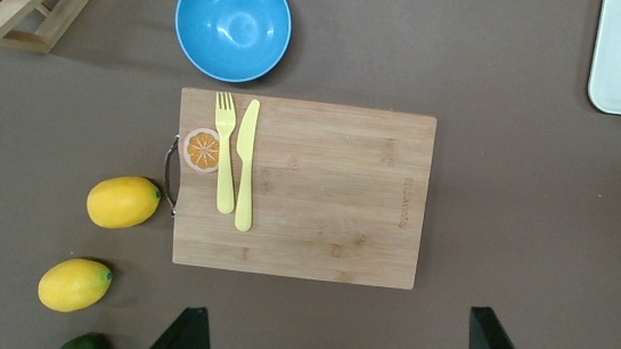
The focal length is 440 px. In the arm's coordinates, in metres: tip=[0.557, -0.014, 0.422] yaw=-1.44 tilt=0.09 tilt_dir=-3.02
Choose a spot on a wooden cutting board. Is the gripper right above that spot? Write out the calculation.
Wooden cutting board: pixel (340, 172)
Where the gripper would land: (360, 141)
Offset right in the image ~ -0.027 m
Offset up in the image ~ -0.040 m
Image right, in the arm's axes = (cos(yaw), sin(yaw)) = (cos(-1.44), sin(-1.44)) = (0.130, -0.991)
Image up, in the arm's axes = (-sin(yaw), cos(yaw)) = (0.991, 0.130)
Move = offset right * image right + offset up * image up = -0.027 * (0.130, -0.991) + (-0.040) * (0.991, 0.130) = (-0.043, 0.022) m
Target = tip + move = (0.557, -0.014) + (-0.043, 0.022) = (0.514, 0.008) m
Distance to move = sqrt((-0.043)**2 + 0.022**2) = 0.048 m
Lined up (within 0.02 m)? 0.048 >= 0.02, so no
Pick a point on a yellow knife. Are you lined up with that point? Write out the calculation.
Yellow knife: pixel (246, 134)
Where the gripper would land: (360, 141)
Offset right in the image ~ -0.145 m
Offset up in the image ~ 0.014 m
Image right, in the arm's axes = (cos(yaw), sin(yaw)) = (cos(-1.44), sin(-1.44)) = (0.130, -0.991)
Image up, in the arm's axes = (-sin(yaw), cos(yaw)) = (0.991, 0.130)
Move = offset right * image right + offset up * image up = -0.145 * (0.130, -0.991) + 0.014 * (0.991, 0.130) = (-0.005, 0.146) m
Target = tip + move = (0.557, -0.014) + (-0.005, 0.146) = (0.552, 0.132) m
Distance to move = sqrt((-0.005)**2 + 0.146**2) = 0.146 m
Lined up (within 0.02 m)? 0.146 >= 0.02, so no
